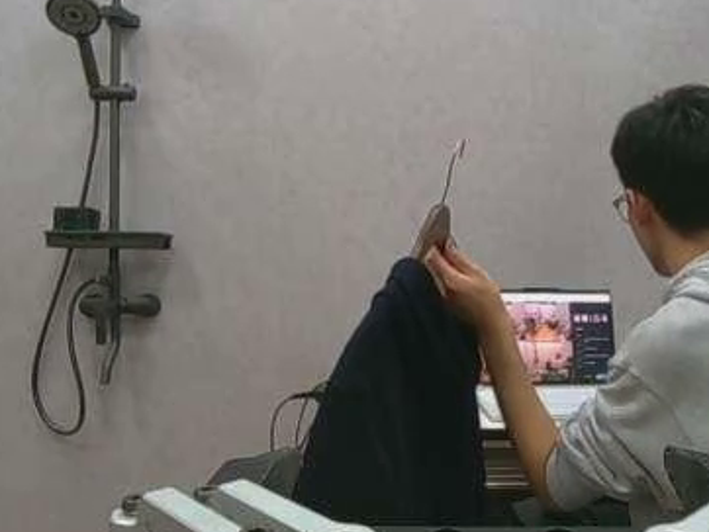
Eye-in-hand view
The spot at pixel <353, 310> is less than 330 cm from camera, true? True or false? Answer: true
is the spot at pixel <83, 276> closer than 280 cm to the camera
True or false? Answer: true
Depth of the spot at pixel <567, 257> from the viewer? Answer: approximately 192 cm
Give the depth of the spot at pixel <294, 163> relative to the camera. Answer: approximately 197 cm
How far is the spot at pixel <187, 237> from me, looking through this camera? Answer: approximately 198 cm
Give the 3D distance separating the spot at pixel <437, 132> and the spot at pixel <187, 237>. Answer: approximately 68 cm
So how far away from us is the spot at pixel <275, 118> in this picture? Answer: approximately 197 cm
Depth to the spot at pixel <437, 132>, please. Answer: approximately 194 cm
